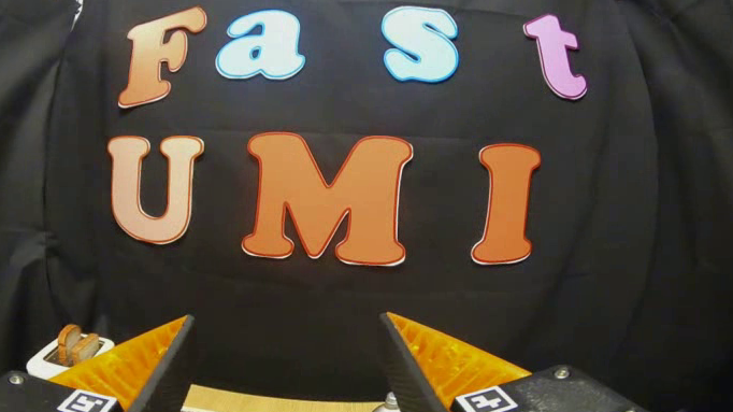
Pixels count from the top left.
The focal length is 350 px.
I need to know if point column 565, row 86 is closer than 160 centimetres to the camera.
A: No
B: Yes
B
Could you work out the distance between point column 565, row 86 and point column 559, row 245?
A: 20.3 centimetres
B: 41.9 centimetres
B
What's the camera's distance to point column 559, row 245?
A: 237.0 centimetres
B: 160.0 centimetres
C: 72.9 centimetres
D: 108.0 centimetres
C
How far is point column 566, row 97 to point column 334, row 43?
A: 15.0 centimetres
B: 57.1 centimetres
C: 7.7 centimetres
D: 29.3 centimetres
B
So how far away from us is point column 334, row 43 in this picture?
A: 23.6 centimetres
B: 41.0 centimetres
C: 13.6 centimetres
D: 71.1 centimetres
D
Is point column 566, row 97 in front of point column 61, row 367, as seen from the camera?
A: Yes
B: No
B
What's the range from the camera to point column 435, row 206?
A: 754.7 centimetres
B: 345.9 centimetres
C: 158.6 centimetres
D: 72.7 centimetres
D
